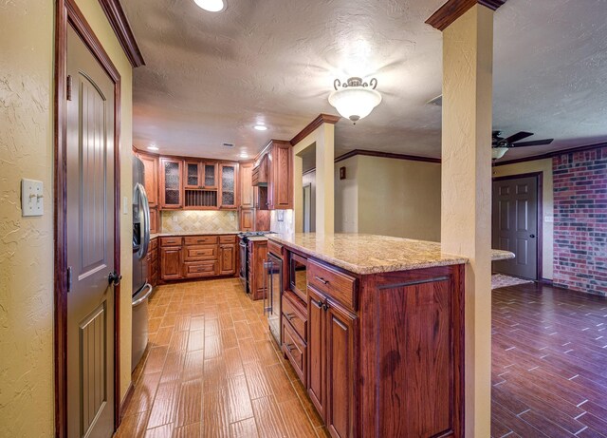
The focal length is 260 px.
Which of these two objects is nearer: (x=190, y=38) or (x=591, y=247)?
(x=190, y=38)

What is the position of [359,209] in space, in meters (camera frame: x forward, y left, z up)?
(4.60, -1.00, 0.17)

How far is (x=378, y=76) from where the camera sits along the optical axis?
6.92 feet

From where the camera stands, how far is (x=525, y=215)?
16.8 ft

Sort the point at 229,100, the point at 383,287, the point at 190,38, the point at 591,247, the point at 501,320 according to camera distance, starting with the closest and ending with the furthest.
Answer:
the point at 383,287 → the point at 190,38 → the point at 229,100 → the point at 501,320 → the point at 591,247

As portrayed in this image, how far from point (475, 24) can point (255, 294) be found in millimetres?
3628

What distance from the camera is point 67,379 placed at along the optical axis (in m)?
1.03

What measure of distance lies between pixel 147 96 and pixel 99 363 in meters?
2.27

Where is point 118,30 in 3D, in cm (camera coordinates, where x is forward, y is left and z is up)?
(152, 109, 110)

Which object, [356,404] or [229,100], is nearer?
[356,404]

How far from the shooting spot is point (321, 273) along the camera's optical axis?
146 centimetres

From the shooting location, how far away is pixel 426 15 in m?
1.47

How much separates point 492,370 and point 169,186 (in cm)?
531

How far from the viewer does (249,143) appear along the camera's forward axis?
4.11 m

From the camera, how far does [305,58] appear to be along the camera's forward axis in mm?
1875

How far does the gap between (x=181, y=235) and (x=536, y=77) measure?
5.08 meters

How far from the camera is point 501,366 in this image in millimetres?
2176

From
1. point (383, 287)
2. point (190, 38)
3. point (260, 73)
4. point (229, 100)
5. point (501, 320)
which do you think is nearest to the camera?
point (383, 287)

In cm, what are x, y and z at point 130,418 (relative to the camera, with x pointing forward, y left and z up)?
(159, 106, -122)

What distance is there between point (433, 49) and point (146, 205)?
2564 millimetres

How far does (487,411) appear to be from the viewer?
1.37 metres

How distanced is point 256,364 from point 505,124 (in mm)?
4046
